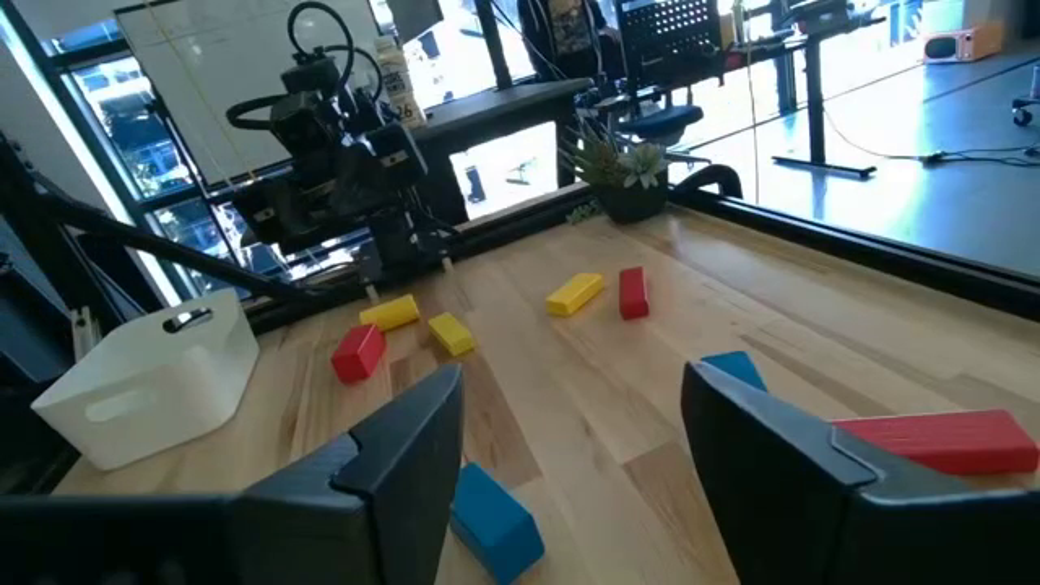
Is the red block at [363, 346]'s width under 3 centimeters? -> no
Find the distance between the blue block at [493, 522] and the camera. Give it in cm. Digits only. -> 26.8
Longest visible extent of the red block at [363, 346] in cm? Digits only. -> 6.6
